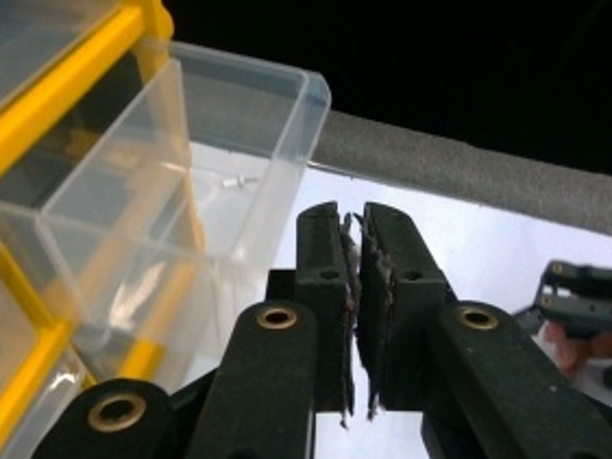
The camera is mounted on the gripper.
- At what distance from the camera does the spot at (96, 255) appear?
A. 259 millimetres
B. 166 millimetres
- B
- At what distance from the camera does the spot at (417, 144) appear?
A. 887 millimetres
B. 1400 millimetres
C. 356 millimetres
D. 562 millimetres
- B
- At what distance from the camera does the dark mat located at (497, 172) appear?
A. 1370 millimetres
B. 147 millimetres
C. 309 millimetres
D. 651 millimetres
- A
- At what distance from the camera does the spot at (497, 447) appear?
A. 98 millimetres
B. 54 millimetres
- B
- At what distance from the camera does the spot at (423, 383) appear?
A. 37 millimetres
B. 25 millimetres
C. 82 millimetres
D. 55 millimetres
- C
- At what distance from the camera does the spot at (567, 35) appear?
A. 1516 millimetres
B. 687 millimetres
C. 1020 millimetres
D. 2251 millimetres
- C
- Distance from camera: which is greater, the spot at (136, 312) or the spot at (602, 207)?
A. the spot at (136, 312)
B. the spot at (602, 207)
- B
